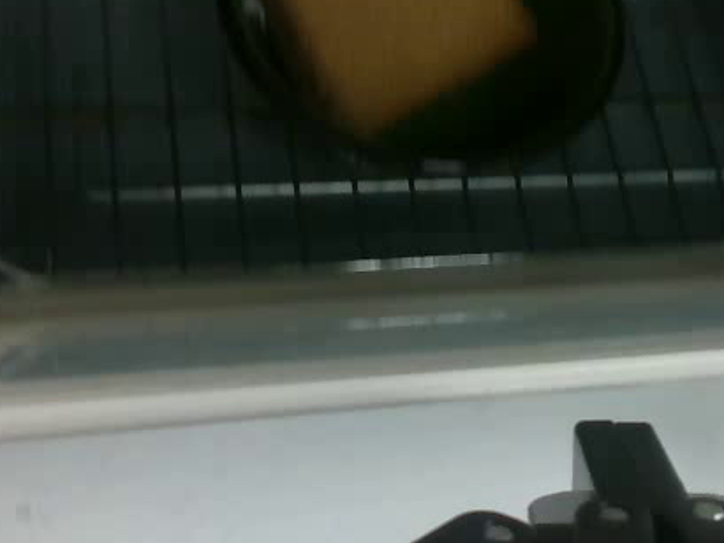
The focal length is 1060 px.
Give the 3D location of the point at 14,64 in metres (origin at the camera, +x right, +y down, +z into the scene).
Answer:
(-0.155, -0.093, 0.498)

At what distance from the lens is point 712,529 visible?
130mm

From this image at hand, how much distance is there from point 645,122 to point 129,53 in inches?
10.00

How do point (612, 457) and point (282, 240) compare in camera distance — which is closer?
point (612, 457)

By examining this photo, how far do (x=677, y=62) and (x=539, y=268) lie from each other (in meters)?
0.192

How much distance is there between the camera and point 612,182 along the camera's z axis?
0.516 m

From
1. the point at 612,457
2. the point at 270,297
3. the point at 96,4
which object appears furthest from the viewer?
the point at 96,4

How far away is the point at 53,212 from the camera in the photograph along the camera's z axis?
46.7 cm

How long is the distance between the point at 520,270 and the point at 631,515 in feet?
0.962

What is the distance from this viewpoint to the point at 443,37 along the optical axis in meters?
0.449

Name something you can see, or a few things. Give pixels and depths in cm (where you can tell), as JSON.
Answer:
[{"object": "wire rack", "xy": [404, 219]}, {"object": "round black dish", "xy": [571, 34], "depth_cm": 46.3}]

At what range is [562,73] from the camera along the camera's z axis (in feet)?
1.530

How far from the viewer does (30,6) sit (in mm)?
513

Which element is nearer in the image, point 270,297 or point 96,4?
point 270,297

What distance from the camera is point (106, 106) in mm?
496

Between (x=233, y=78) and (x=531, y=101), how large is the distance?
0.466 feet

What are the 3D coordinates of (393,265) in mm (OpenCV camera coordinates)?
(12, -2, 414)

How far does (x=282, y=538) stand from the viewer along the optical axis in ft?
1.414
